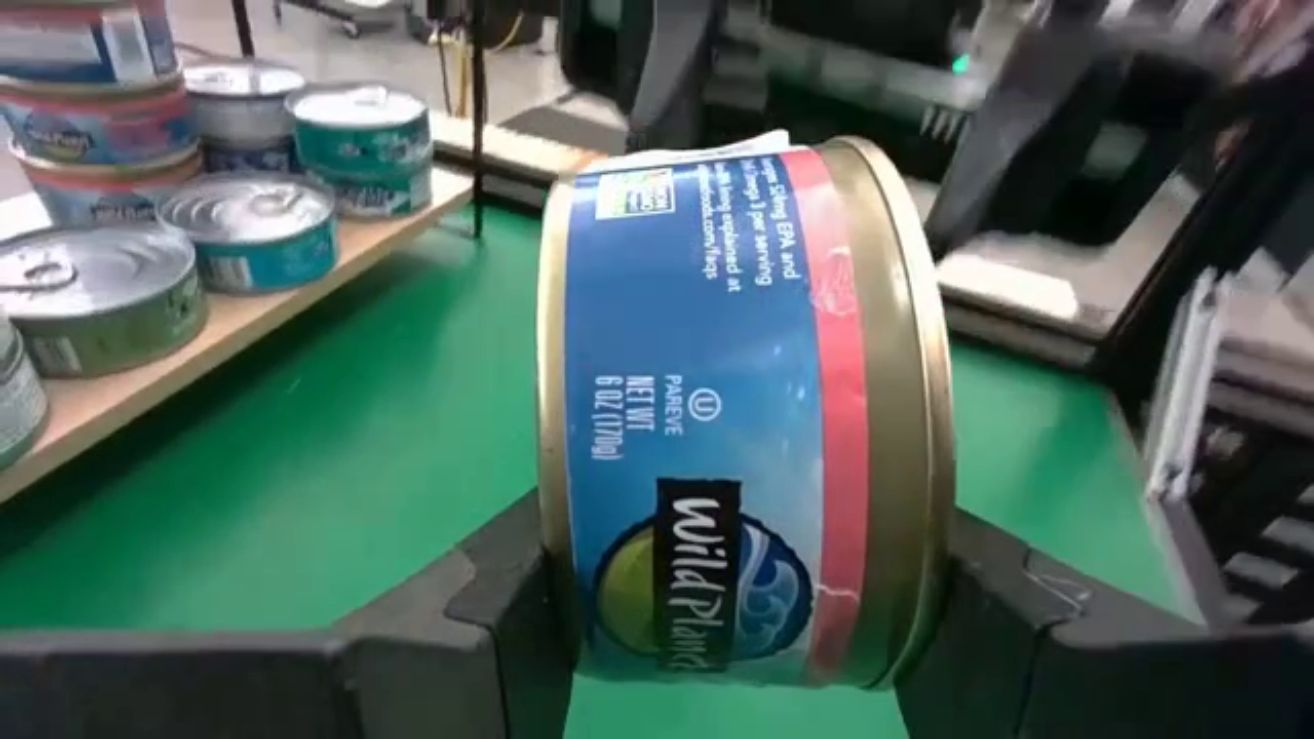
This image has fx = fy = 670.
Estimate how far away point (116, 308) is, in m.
0.278
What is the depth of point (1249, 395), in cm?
48.4
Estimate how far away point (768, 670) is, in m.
0.078
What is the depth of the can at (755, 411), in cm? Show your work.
Actual size ~ 4.3 cm
Edge pixels: (540, 411), (951, 411)
Size in pixels = 951 - 540 = 411 px
Distance from the camera = focal length * actual size / size in pixels = 670 * 4.3 / 411 = 7.0 cm
